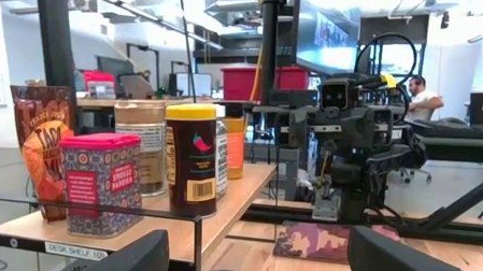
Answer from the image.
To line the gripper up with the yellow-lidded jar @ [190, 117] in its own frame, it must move 4 mm up.
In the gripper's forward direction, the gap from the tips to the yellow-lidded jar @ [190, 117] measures 220 mm.
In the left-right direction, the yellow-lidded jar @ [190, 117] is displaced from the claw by 47 mm left.
